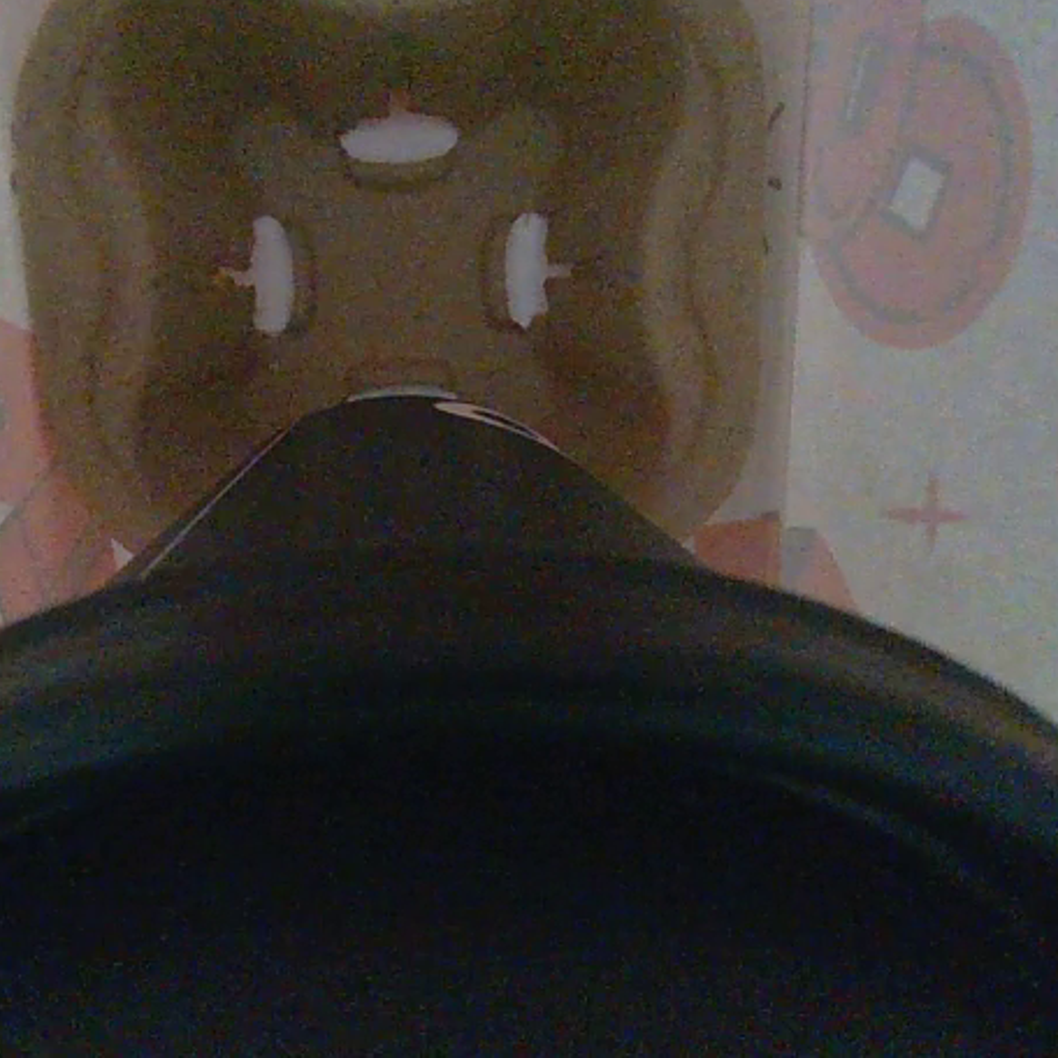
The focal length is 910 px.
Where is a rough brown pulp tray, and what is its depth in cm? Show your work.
Position in the image: (200, 84)
Opposite edges: (24, 243), (762, 243)
Apparent size = 762 - 24 = 738 px
Actual size ≈ 13.3 cm
Depth = focal length × actual size / apparent size = 910 × 13.3 / 738 = 16.4 cm
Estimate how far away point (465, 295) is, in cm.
16.8
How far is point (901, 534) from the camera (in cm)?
18.3
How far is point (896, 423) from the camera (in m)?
0.178
